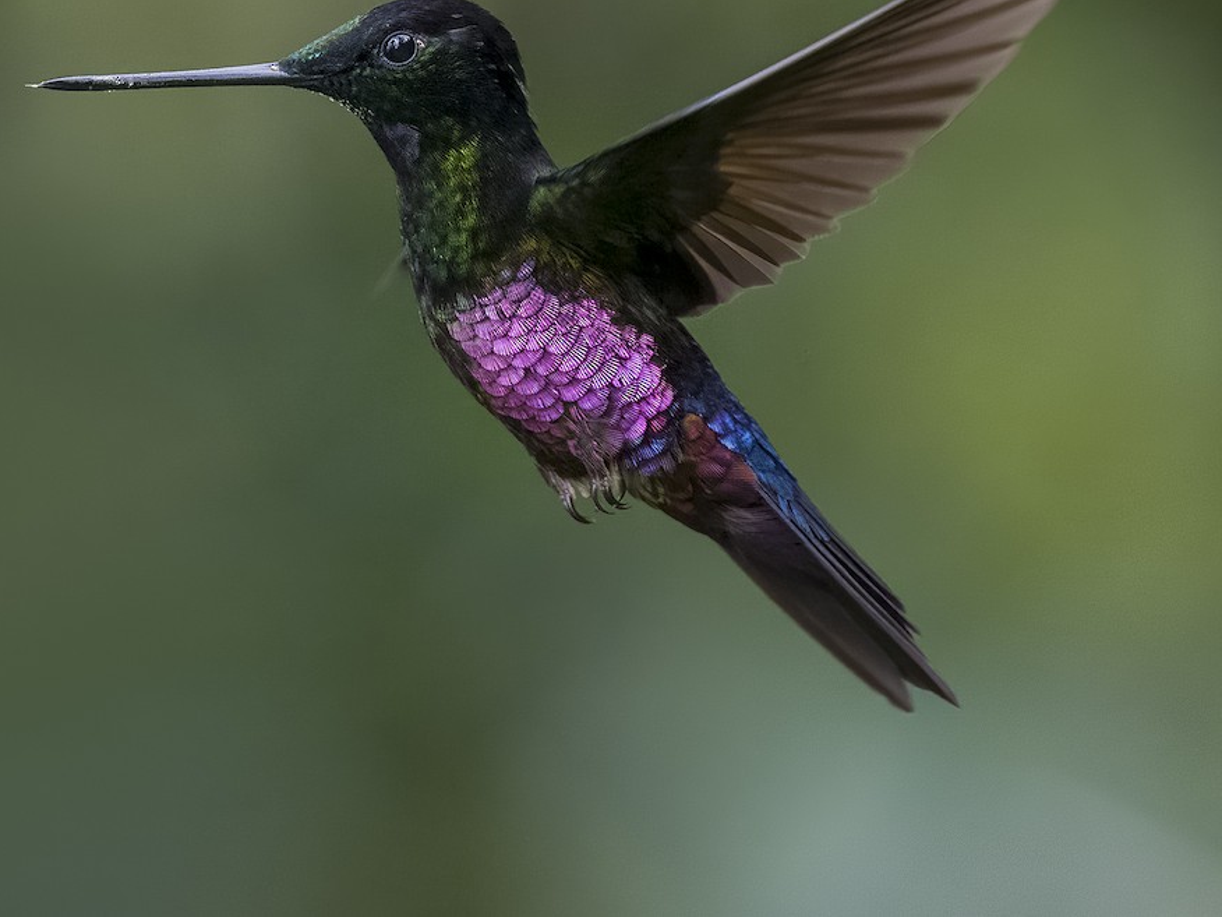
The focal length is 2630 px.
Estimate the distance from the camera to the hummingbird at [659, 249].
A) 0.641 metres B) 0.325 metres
B
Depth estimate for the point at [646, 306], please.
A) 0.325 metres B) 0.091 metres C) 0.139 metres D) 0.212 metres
A
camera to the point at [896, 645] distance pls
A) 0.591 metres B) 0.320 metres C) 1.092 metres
B
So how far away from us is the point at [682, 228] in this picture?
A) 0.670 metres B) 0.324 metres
B
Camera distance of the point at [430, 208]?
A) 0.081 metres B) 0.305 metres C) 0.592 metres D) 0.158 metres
B
